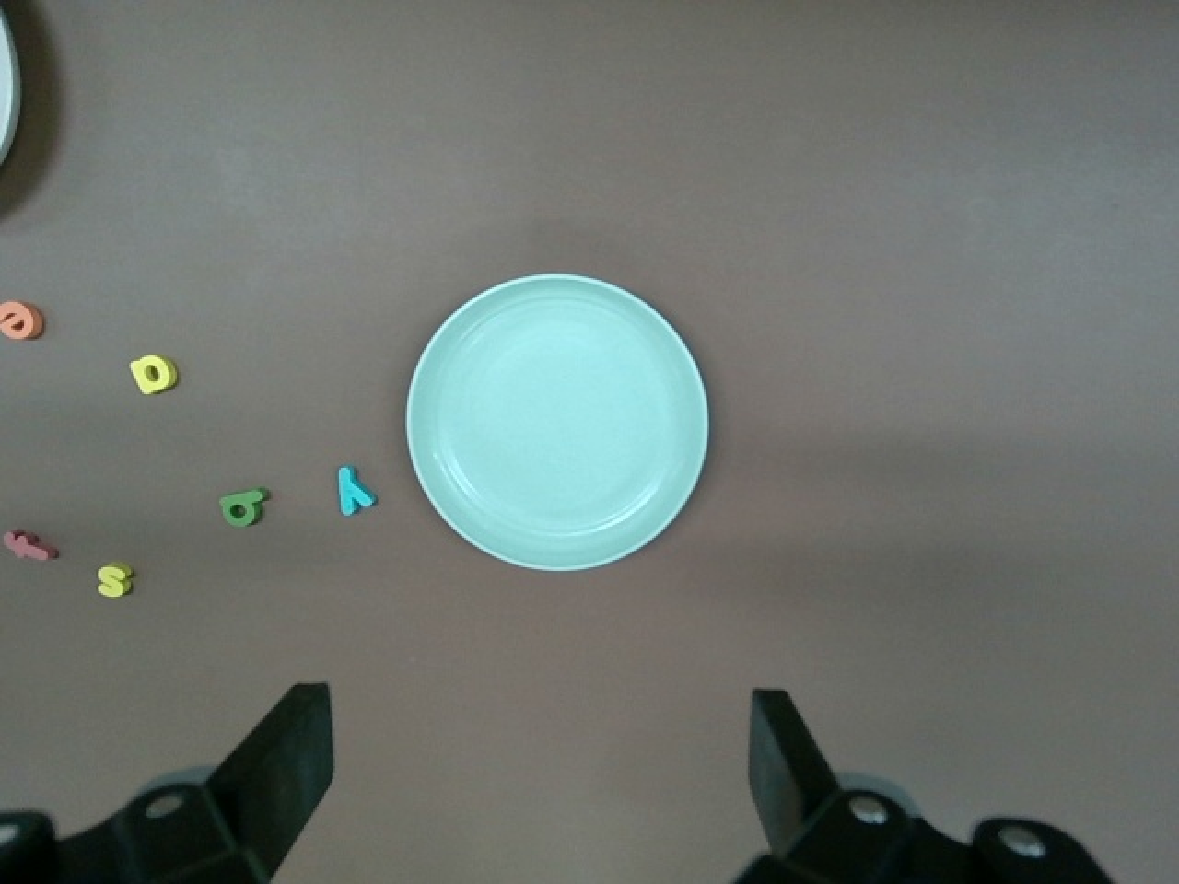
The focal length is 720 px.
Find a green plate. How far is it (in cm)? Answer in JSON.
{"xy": [555, 420], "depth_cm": 48.9}
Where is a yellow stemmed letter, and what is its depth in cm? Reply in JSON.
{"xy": [155, 376], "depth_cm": 49.8}
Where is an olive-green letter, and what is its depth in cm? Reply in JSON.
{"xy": [244, 507], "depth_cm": 51.6}
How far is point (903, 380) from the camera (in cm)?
48.1
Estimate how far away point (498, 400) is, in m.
0.49
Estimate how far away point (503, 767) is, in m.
0.56
